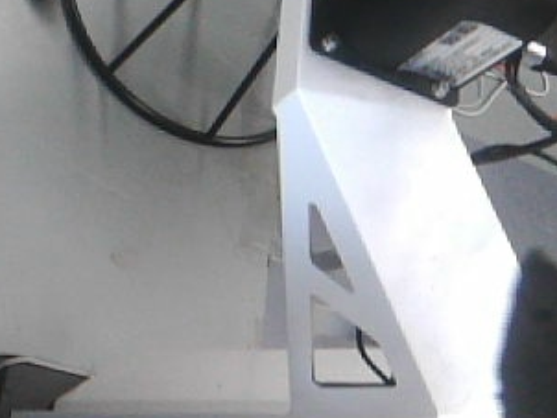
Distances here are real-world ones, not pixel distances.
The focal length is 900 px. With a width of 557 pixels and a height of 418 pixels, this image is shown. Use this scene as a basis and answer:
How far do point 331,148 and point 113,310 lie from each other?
788 mm

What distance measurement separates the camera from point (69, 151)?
4.048 ft

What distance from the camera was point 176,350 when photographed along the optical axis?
4.015 feet

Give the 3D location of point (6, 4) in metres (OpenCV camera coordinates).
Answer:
(-0.390, -0.293, 1.259)

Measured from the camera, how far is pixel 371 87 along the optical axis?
18.45 inches

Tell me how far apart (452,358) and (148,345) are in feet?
2.402

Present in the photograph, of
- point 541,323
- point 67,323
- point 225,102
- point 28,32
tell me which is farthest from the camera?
point 225,102

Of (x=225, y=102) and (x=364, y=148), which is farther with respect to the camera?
(x=225, y=102)

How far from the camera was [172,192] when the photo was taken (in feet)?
4.291

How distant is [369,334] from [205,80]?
0.945 m

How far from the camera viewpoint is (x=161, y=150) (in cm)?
132.3

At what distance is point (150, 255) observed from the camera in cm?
125.0

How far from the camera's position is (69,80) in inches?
50.17

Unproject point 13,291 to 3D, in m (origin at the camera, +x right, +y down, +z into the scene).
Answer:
(-0.329, 0.103, 1.119)

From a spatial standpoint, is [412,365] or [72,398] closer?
[412,365]

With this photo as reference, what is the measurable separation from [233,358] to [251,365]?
4.2cm

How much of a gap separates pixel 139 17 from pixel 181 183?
0.278 meters

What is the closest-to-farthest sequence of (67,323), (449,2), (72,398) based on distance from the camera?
(449,2) < (72,398) < (67,323)

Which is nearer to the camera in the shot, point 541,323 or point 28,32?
point 541,323

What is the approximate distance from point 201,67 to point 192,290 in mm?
368

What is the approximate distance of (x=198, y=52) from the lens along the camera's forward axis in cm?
142.2

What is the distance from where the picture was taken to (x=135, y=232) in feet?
4.098

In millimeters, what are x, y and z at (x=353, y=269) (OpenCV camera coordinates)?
(40, 33, 501)
